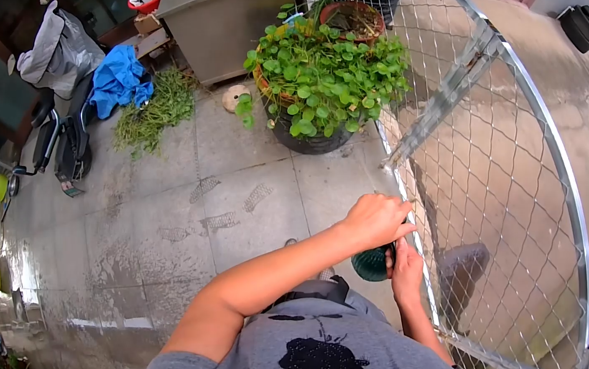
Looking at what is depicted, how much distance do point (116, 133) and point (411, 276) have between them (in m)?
2.266

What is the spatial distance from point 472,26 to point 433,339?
29.45 inches

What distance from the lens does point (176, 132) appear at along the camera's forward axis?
166.7 centimetres

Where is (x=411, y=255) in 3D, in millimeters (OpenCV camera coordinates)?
(211, 131, 420)

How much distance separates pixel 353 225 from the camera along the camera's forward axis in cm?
36.8

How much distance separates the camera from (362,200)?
1.298ft

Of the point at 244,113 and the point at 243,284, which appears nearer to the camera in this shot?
the point at 243,284

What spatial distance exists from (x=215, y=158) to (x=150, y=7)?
54.63 inches

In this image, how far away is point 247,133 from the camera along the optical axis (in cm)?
161.7

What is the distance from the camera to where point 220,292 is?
32.5 cm

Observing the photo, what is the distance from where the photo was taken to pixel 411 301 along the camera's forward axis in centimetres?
38.3

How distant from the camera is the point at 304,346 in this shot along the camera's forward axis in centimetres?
24.9

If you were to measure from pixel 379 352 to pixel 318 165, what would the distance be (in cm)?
134.9

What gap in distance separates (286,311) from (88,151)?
2.151 metres

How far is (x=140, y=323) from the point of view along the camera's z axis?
52.19 inches

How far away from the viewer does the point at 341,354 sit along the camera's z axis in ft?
0.784

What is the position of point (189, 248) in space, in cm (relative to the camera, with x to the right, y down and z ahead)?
(-65.5, 39.7, 147.3)

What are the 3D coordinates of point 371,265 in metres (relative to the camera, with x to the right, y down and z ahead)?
(0.166, 0.178, 0.527)

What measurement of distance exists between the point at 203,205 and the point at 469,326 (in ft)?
5.160
